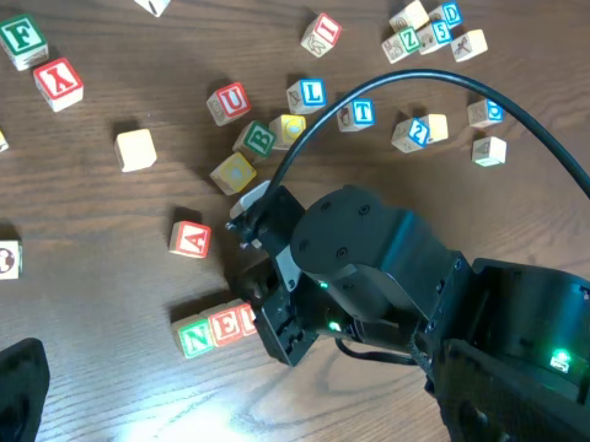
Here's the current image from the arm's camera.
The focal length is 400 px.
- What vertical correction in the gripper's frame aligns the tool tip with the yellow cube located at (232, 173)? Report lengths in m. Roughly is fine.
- 0.06 m down.
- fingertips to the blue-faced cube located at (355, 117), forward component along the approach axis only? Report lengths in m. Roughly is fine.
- ~0.40 m.
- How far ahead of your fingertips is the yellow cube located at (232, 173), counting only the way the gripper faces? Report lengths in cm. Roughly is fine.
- ~31 cm.
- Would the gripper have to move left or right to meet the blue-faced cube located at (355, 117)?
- Right.
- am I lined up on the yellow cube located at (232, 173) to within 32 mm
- No.
